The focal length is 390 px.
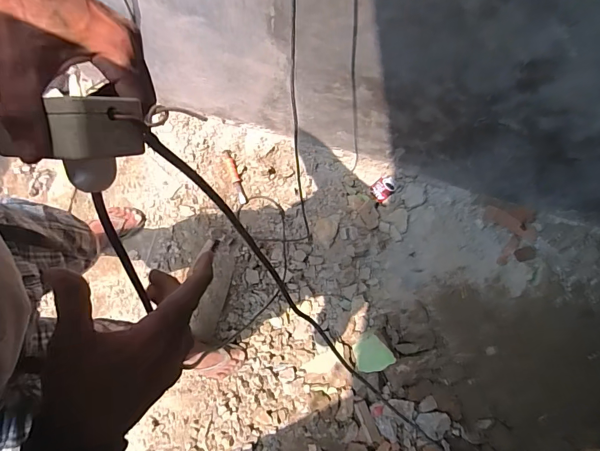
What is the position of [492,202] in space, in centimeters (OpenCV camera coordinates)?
(67.4, -8.2, 136.8)

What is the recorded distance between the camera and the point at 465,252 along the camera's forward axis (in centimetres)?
134.1

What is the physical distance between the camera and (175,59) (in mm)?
1076

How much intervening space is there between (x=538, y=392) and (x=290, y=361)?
0.817m

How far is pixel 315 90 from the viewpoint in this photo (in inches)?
40.99

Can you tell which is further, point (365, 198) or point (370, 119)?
point (365, 198)

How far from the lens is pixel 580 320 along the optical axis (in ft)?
4.244

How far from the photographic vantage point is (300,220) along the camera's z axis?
54.29 inches

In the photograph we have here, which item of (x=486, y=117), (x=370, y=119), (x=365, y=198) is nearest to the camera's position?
(x=486, y=117)

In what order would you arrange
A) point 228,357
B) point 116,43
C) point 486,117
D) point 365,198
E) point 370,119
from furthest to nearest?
point 365,198
point 228,357
point 370,119
point 486,117
point 116,43

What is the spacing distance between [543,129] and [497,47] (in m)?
0.298

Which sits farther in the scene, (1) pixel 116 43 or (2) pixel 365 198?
(2) pixel 365 198

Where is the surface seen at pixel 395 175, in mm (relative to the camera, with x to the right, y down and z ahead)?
(338, -176, 1377)

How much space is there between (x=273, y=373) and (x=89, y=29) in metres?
1.216

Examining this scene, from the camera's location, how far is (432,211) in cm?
136.3

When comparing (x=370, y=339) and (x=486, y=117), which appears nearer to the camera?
(x=486, y=117)

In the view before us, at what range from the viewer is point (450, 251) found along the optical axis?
1.349 m

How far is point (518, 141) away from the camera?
3.239 feet

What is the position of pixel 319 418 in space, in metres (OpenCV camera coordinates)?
(0.066, 0.641, 1.295)

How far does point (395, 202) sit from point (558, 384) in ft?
2.627

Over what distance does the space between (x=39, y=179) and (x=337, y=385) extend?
128.7 centimetres

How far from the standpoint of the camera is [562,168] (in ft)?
3.441

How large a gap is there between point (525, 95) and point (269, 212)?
849mm
